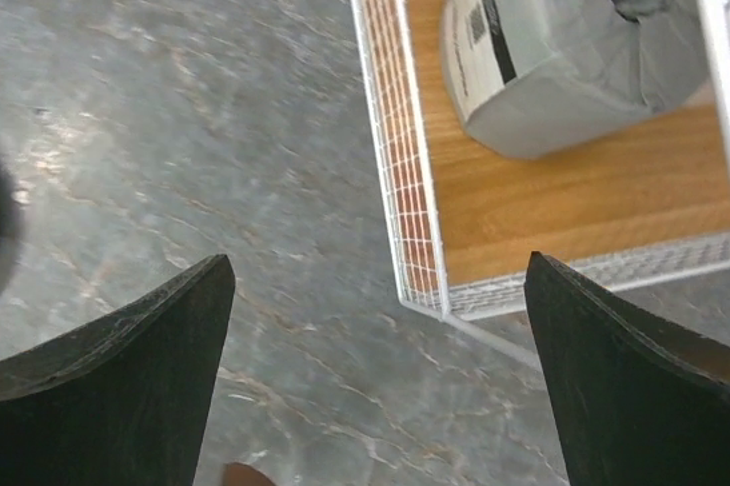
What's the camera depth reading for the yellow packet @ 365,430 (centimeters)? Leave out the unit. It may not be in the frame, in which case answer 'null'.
null
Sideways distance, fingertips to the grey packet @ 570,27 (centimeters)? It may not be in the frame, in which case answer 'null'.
right: 7.3
